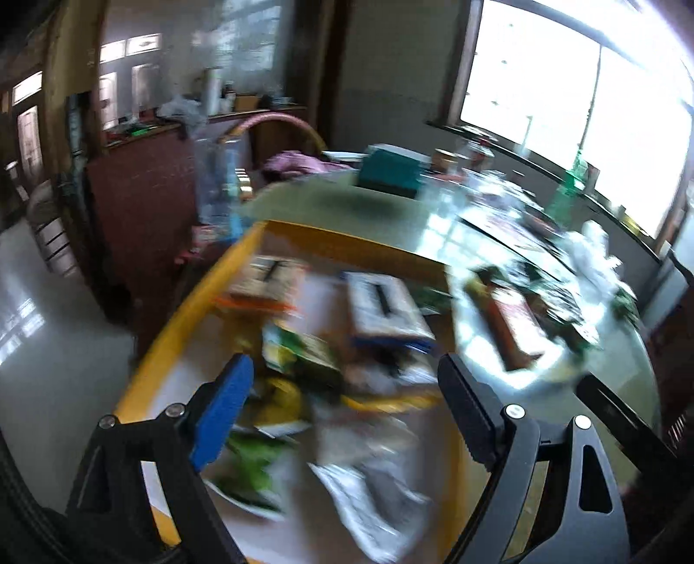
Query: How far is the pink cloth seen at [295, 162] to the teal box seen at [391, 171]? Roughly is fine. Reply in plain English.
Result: distance from the pink cloth seen at [295, 162] to the teal box seen at [391, 171] is roughly 25 cm
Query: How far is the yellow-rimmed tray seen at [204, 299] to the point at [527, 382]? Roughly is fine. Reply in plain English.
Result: distance from the yellow-rimmed tray seen at [204, 299] to the point at [527, 382] is roughly 36 cm
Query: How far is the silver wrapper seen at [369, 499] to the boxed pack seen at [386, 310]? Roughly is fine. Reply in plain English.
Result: distance from the silver wrapper seen at [369, 499] to the boxed pack seen at [386, 310] is roughly 15 cm
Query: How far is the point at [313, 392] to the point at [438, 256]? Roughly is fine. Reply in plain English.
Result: distance from the point at [313, 392] to the point at [438, 256] is roughly 30 cm
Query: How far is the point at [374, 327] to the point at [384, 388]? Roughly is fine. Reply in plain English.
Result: distance from the point at [374, 327] to the point at [384, 388] is roughly 5 cm
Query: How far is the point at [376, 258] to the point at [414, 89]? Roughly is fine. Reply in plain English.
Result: distance from the point at [376, 258] to the point at [414, 89] is roughly 166 cm
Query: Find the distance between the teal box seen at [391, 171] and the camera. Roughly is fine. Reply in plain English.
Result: Judging by eye, the teal box seen at [391, 171] is 50 cm from the camera.
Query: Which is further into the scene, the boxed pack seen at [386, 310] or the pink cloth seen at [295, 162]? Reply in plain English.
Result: Between the pink cloth seen at [295, 162] and the boxed pack seen at [386, 310], the one that lies farther from the camera is the pink cloth.
